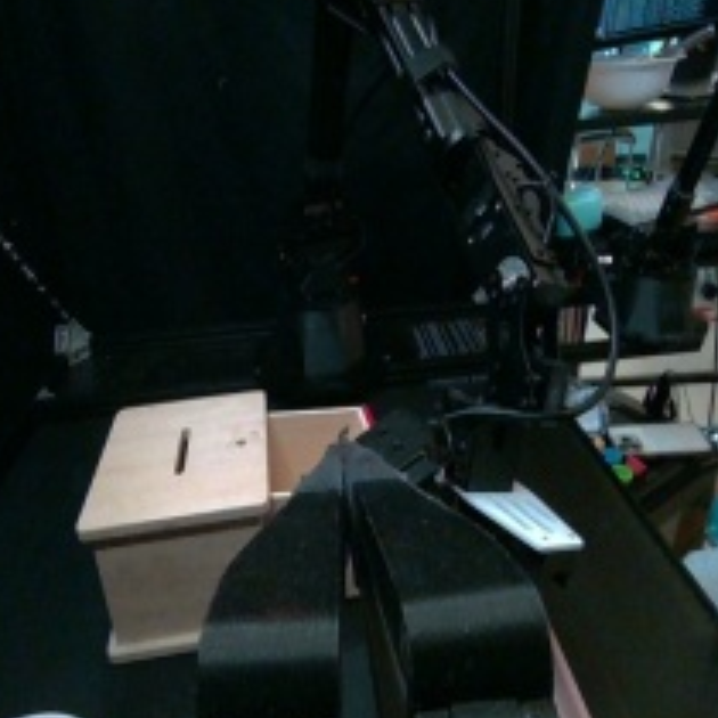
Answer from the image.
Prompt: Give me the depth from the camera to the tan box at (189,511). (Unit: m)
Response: about 0.424 m

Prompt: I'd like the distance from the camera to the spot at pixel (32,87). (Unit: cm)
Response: about 83.9 cm

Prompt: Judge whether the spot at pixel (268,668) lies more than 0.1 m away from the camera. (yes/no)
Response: no

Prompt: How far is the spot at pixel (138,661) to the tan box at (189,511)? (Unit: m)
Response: about 0.126 m

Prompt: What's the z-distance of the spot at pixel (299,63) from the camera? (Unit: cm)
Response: about 88.8 cm

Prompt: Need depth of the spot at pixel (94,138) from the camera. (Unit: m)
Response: about 0.882 m

